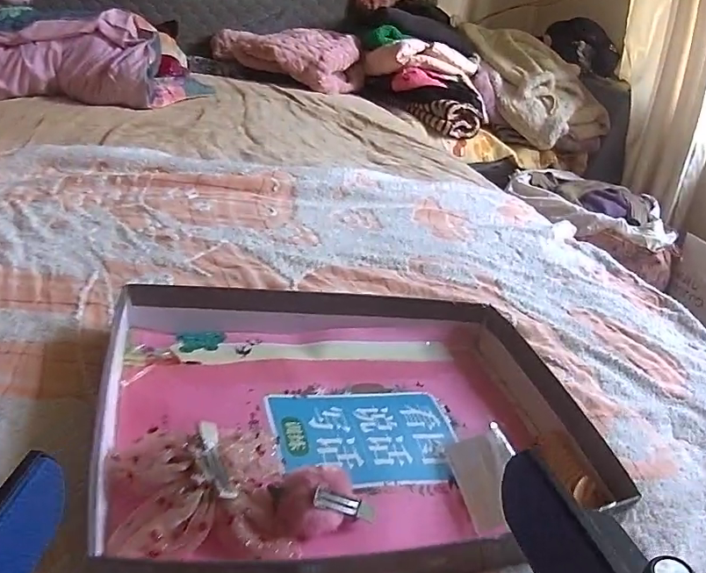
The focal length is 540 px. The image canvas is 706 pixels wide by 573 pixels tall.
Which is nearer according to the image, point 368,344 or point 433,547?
point 433,547

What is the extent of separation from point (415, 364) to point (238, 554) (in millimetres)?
226

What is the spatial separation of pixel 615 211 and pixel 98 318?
1.47 m

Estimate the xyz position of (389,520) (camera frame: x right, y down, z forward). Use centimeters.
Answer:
(2.2, 12.4, 27.1)

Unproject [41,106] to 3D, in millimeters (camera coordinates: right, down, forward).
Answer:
(-663, -405, 992)

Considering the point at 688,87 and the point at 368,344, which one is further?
the point at 688,87

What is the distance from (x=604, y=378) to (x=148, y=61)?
41.82 inches

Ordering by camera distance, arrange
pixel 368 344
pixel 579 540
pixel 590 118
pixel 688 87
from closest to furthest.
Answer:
pixel 579 540, pixel 368 344, pixel 688 87, pixel 590 118

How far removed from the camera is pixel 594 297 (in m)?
0.63

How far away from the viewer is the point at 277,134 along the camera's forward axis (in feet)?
3.38

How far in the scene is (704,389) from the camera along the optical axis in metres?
0.48

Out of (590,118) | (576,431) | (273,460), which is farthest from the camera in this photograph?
(590,118)

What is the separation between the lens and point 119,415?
292mm

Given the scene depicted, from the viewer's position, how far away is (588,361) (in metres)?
0.48

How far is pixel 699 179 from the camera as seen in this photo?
161.7 cm

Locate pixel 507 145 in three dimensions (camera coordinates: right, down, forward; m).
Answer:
(0.530, -0.477, 1.747)

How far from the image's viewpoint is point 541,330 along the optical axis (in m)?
0.51

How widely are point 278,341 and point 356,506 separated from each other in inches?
6.79

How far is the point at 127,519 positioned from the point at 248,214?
448mm

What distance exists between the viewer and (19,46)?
99.9cm

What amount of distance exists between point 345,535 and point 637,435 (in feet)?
0.90

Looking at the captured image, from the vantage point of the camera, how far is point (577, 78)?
1.85 m

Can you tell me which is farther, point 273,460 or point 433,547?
point 273,460
